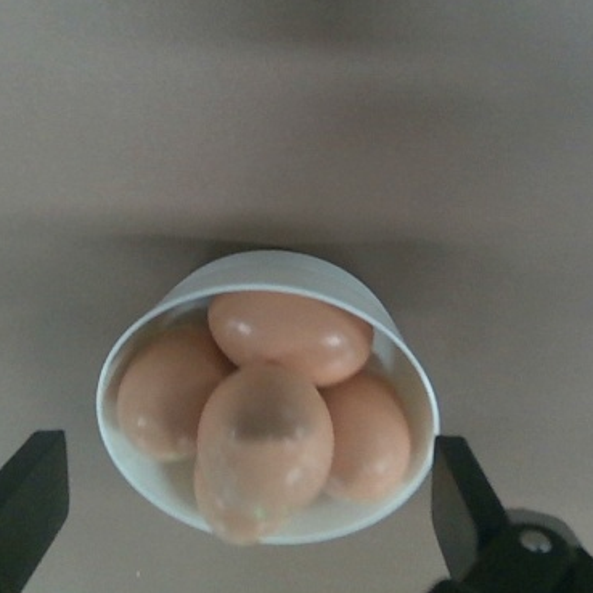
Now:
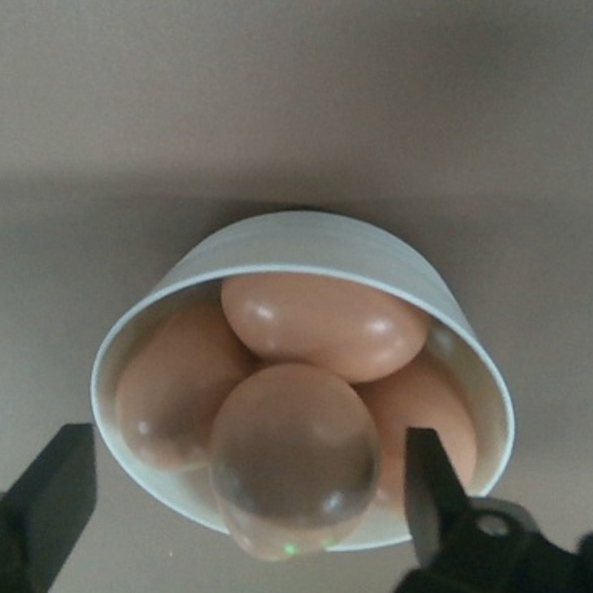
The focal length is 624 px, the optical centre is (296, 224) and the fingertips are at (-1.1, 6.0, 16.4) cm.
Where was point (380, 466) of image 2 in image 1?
[334, 456]
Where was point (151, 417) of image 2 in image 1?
[148, 412]
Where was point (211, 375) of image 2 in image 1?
[197, 378]
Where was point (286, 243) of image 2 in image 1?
[263, 272]
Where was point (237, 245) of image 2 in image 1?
[222, 273]
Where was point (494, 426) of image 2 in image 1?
[425, 428]
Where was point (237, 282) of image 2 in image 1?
[222, 300]
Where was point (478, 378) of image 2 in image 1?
[413, 389]
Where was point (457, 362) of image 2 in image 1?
[396, 376]
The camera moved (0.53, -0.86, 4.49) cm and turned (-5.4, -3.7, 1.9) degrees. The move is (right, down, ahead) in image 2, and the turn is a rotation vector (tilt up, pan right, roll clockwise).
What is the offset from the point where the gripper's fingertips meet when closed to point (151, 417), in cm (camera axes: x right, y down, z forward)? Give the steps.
In image 1: (148, 412)
Lens distortion: small
With the camera's turn undone = (148, 412) rotated by (5.4, 3.7, -1.9) degrees = (198, 351)
Parallax in y = 351 - 417 = -66 px
Pixels from centre = 351 - 224 = 127 px
Depth = (focal length · move down - pixels from centre · move ahead) / parallax = (624 · (-0.86) - 127 · 4.49) / (-66) = (-536.64 - 570.23) / (-66) = -1106.87 / (-66) = 16.8 cm
Right of the camera = (x - centre x) · depth / focal length = (151 - 296) · 16.8 / 624 = -3.9 cm
Down from the camera = (y - centre y) · depth / focal length = (417 - 224) · 16.8 / 624 = 5.2 cm
From the fingertips = (right, down, depth) - fingertips = (-3.9, 5.2, 16.8) - (-1.1, 6.0, 16.4) = (-2.8, -0.8, 0.4) cm
Between the fingers? maybe
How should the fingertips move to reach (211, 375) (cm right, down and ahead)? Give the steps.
In image 1: (197, 378)
Lens distortion: small
With the camera's turn undone = (197, 378) rotated by (5.4, 3.7, -1.9) degrees = (243, 318)
Parallax in y = 318 - 375 = -57 px
Pixels from centre = 318 - 224 = 94 px
Depth = (focal length · move down - pixels from centre · move ahead) / parallax = (624 · (-0.86) - 94 · 4.49) / (-57) = (-536.64 - 422.06) / (-57) = -958.7 / (-57) = 16.8 cm
Right of the camera = (x - centre x) · depth / focal length = (211 - 296) · 16.8 / 624 = -2.3 cm
Down from the camera = (y - centre y) · depth / focal length = (375 - 224) · 16.8 / 624 = 4.1 cm
From the fingertips = (right, down, depth) - fingertips = (-2.3, 4.1, 16.8) - (-1.1, 6.0, 16.4) = (-1.2, -1.9, 0.4) cm
Between the fingers? no
